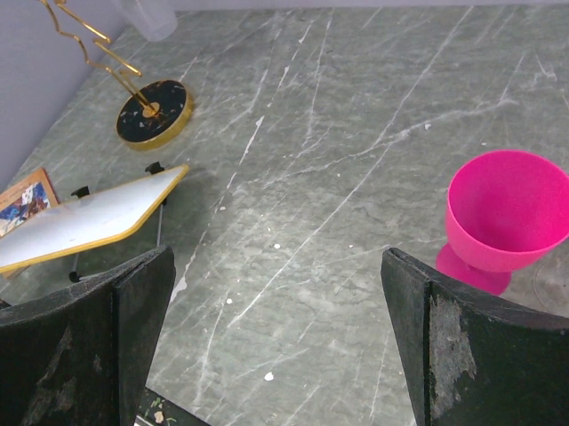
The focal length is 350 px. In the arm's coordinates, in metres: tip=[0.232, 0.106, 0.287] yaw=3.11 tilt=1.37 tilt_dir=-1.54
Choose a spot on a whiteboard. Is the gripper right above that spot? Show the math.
Whiteboard: pixel (108, 216)
Spot straight below the gripper: (362, 337)
Offset right in the picture ≈ -0.290 m
Offset up in the picture ≈ 0.138 m
Picture right, in the arm's axes = (cos(yaw), sin(yaw)) = (cos(3.11), sin(3.11)) = (-1.000, 0.032)
Picture up, in the arm's axes = (-sin(yaw), cos(yaw)) = (-0.032, -1.000)
Move = offset right · picture right + offset up · picture up = -0.290 · (-1.000, 0.032) + 0.138 · (-0.032, -1.000) = (0.286, -0.147) m
New position = tip + move = (0.232, 0.106) + (0.286, -0.147) = (0.518, -0.041) m
Distance to move = √(0.286² + (-0.147)²) = 0.322 m
Lined up (within 0.02 m)? 0.322 ≥ 0.02, so no
